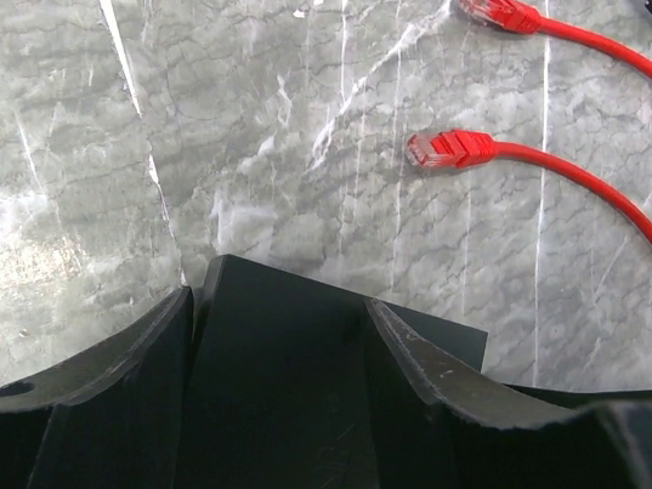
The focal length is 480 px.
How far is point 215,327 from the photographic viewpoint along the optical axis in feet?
0.448

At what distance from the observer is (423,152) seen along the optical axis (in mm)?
194

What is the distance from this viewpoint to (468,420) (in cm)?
5.8

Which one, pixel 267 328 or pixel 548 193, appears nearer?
pixel 267 328

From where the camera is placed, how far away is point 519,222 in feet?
0.710

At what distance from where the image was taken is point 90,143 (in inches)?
5.95

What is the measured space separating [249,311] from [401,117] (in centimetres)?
10.6

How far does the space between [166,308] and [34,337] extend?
4.9cm

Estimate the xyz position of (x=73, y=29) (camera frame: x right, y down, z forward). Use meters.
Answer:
(-0.083, -0.071, 0.153)

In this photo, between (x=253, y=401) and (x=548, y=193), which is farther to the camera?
(x=548, y=193)

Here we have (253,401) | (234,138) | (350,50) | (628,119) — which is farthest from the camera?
(628,119)

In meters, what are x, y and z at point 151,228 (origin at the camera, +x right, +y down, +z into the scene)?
(-0.058, -0.005, 0.156)

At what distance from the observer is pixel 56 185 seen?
0.479 feet

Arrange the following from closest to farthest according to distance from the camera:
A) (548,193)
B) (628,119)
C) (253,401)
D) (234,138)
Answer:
(253,401) → (234,138) → (548,193) → (628,119)

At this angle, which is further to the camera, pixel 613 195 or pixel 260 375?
pixel 613 195

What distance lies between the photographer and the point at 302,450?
0.479 feet

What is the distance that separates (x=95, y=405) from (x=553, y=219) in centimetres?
21.1

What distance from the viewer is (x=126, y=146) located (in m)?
0.155

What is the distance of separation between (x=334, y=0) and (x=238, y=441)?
0.167 metres

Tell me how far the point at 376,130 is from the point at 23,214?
0.130m

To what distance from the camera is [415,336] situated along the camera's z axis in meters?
0.110

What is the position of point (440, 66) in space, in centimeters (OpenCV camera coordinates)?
(4.9, -7.7, 20.8)

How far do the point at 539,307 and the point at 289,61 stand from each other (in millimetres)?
151
